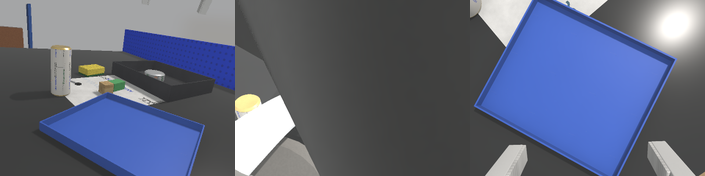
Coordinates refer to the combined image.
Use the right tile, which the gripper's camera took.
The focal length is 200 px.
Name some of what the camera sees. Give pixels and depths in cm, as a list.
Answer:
- tray (576, 86): 34.4 cm

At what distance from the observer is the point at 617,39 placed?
1.141 ft

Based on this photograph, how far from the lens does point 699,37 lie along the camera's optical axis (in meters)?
0.346

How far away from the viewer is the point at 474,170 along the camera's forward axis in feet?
1.121

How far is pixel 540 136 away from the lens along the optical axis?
13.35 inches

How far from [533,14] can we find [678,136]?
331mm

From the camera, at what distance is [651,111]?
1.114 ft

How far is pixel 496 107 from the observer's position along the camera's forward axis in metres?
0.346

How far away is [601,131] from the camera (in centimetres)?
33.6

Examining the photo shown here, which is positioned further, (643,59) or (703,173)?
(703,173)

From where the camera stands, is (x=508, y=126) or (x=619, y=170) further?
(x=508, y=126)

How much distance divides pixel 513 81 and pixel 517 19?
4.57 inches

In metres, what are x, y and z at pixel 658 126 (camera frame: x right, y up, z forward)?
(0.120, -0.066, 0.337)

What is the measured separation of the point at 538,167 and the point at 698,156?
0.268 metres

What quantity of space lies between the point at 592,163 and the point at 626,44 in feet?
0.695

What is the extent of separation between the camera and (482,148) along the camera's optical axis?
34.4 cm

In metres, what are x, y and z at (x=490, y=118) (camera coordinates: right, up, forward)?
(-0.172, -0.053, 0.348)
